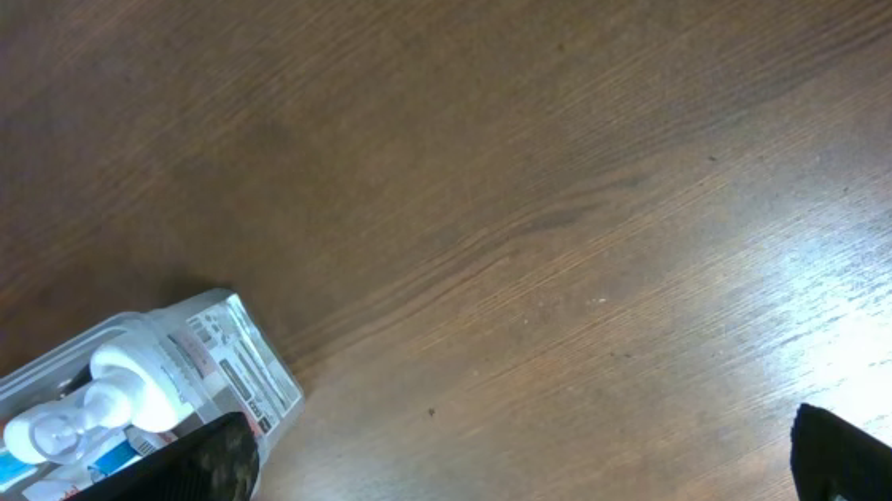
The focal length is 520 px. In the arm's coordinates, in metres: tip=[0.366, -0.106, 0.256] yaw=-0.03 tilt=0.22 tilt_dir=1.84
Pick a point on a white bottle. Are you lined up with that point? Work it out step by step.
White bottle: at (129, 396)
Going straight down, the gripper lands at: (533, 221)
Offset right in the picture ≈ -0.221 m
Offset up in the picture ≈ -0.085 m
Picture right, in the arm's axes = (cos(yaw), sin(yaw)) = (cos(-0.03), sin(-0.03)) = (1.000, -0.030)
Picture up, in the arm's axes = (-sin(yaw), cos(yaw)) = (0.030, 1.000)
Move = offset right × picture right + offset up × picture up = -0.221 × (1.000, -0.030) + (-0.085) × (0.030, 1.000) = (-0.224, -0.078) m
Goal = tip + move = (0.366, -0.106) + (-0.224, -0.078) = (0.142, -0.184) m
Distance to move = √((-0.224)² + (-0.078)²) = 0.237 m
Lined up (within 0.02 m)? 0.237 ≥ 0.02, so no
